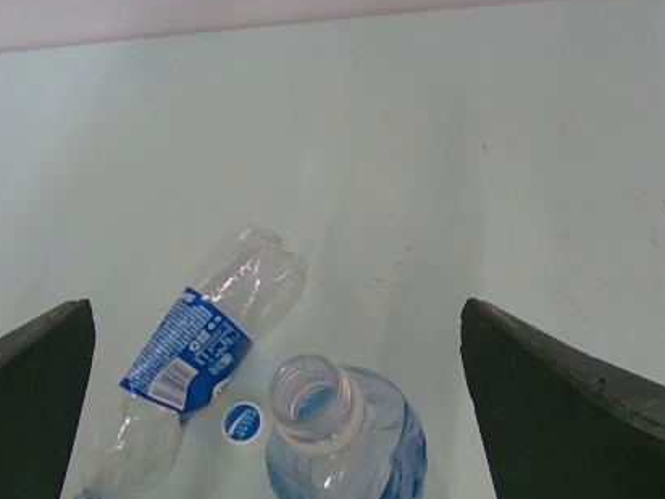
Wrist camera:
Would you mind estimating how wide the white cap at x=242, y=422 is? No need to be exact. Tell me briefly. Something like 1 in.
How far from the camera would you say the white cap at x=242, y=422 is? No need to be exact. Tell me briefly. Maybe 16 in.
